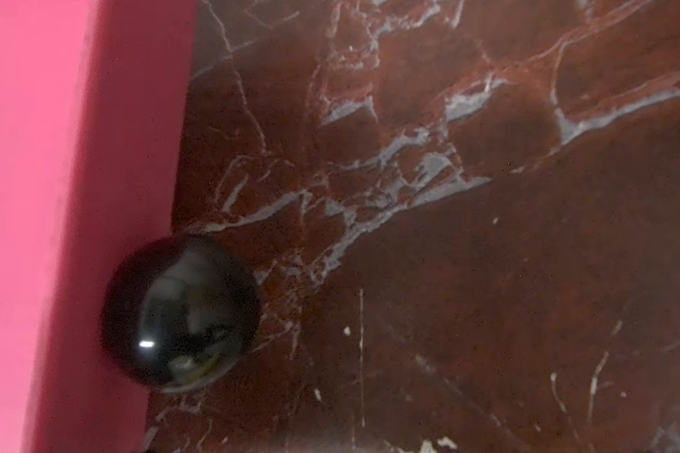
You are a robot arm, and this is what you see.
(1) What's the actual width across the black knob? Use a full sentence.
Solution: From the image, the width of the black knob is estimated at 28 mm.
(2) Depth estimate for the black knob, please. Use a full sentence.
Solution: The estimated depth of the black knob from the camera is 86 mm.
